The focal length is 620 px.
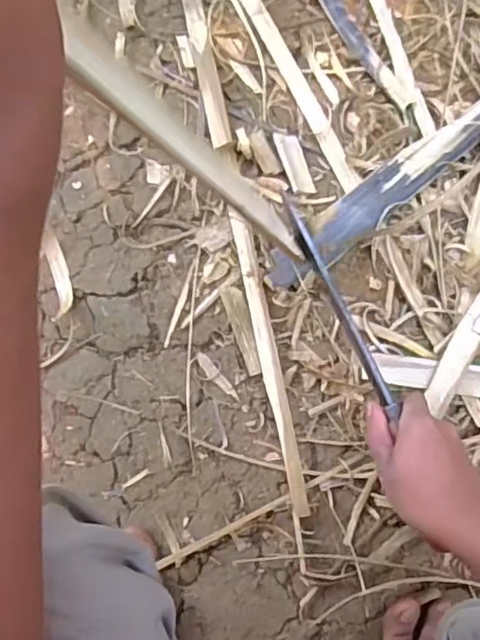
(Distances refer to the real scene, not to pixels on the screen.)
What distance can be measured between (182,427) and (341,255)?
0.753 ft

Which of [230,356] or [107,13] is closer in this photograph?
[230,356]

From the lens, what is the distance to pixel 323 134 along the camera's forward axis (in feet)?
2.068

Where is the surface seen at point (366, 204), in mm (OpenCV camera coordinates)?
(124, -112, 602)

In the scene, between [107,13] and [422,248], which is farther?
[107,13]

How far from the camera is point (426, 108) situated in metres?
0.616

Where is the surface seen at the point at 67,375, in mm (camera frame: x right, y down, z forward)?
(-170, 56, 620)

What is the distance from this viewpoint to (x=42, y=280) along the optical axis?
64.6 centimetres

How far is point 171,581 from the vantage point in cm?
58.6

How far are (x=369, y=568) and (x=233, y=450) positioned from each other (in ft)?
0.564

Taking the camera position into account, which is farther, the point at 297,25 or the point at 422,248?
the point at 297,25

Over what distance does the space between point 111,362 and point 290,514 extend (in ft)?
0.757

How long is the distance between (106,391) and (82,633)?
39.3 centimetres

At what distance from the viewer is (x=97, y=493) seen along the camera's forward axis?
1.993 ft

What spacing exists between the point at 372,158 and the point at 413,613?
43.7 cm

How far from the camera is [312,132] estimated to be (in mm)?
636

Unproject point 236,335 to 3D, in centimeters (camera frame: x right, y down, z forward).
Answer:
(-0.3, 1.6, 60.6)

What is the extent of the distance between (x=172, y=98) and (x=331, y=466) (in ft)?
1.342

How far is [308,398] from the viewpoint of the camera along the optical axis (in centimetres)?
59.5

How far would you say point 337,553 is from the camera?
569mm

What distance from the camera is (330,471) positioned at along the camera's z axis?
0.582 metres
